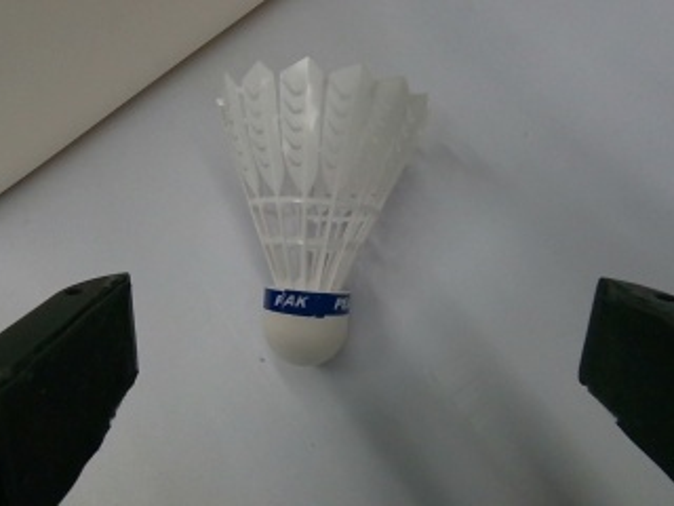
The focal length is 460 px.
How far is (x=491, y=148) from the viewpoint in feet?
0.52

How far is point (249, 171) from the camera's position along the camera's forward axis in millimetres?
136

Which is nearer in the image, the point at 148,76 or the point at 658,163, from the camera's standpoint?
the point at 658,163

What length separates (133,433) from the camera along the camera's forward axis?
14.9cm

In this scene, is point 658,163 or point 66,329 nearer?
point 66,329

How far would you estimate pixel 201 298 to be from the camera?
6.32 inches

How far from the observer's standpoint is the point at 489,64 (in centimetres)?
16.9

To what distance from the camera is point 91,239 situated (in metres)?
0.18

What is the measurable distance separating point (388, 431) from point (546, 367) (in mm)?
49

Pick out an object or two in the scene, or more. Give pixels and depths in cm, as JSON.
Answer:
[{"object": "white shuttlecock", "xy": [319, 211], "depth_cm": 13.4}]

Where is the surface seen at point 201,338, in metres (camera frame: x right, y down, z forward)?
(-0.047, 0.030, 0.156)

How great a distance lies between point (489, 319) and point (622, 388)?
59mm

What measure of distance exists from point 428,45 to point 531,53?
0.120ft

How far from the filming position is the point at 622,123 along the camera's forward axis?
15.3 cm

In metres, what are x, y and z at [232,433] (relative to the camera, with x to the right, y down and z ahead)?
(-0.033, 0.057, 0.144)

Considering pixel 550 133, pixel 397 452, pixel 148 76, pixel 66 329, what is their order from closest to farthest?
pixel 66 329 < pixel 397 452 < pixel 550 133 < pixel 148 76

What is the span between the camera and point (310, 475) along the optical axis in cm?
13.6
